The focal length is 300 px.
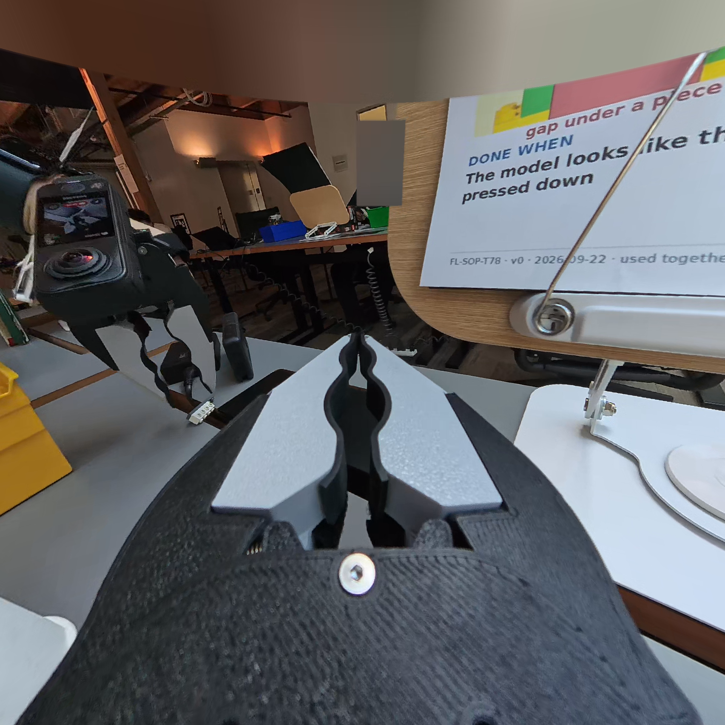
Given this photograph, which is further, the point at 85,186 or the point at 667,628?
the point at 85,186

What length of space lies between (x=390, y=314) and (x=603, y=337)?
8.814ft

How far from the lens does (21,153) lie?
0.724 feet

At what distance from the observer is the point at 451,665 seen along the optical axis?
0.134 ft

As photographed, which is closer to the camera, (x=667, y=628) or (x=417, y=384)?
(x=417, y=384)

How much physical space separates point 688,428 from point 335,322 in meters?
2.579

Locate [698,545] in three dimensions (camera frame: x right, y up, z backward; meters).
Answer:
(0.169, -0.092, -0.153)

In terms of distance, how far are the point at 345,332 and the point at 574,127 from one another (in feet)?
7.823

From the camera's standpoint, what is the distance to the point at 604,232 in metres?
0.094

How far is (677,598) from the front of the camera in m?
0.137

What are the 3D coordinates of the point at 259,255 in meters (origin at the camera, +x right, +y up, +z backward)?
(-0.724, 0.754, -2.149)

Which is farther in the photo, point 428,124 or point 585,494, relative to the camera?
point 585,494

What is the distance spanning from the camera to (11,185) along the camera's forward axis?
0.186m

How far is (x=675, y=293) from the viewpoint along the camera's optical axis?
0.086m

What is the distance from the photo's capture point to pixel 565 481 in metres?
0.196

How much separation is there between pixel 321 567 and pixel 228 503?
0.086 ft

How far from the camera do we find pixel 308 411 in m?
0.089

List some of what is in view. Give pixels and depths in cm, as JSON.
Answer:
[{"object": "wooden stand", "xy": [453, 308], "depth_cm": 13.4}]
